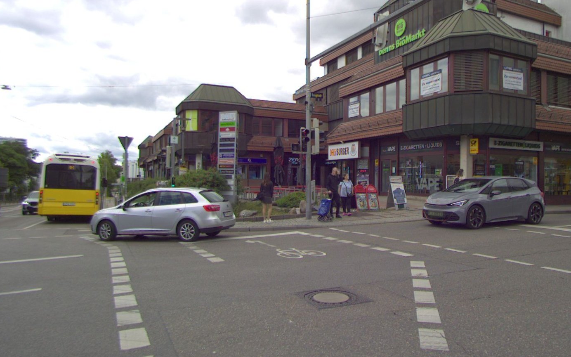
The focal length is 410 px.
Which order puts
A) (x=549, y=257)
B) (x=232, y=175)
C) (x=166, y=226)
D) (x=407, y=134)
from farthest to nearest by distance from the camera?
(x=407, y=134) > (x=232, y=175) > (x=166, y=226) > (x=549, y=257)

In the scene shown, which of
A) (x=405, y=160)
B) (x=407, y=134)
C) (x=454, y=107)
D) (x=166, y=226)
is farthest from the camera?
(x=405, y=160)

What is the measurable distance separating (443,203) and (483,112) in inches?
293

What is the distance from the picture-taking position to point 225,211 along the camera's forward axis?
11103mm

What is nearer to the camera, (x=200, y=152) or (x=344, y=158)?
(x=344, y=158)

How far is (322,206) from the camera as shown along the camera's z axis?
46.3 ft

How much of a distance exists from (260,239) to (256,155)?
27474mm

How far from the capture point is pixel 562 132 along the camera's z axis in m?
21.4

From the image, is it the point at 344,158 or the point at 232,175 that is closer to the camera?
the point at 232,175

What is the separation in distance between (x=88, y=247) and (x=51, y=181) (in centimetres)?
1185

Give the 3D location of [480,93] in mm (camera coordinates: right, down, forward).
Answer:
(8639, -3600, 17416)

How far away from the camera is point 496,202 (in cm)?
1214

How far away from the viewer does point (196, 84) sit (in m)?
35.8

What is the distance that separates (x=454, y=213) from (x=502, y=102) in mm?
8904

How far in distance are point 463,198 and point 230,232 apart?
6.97 meters

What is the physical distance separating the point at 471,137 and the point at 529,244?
11.0 metres

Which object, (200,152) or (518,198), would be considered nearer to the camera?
(518,198)

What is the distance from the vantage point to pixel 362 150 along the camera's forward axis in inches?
1016

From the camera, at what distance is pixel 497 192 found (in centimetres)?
1217

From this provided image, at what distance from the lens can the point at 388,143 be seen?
23.7 meters

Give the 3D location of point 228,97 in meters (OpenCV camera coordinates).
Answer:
(-4.97, -6.82, 35.92)

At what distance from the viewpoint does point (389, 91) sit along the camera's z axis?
27404 mm

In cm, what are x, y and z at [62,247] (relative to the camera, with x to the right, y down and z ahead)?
(-534, 158, 1011)
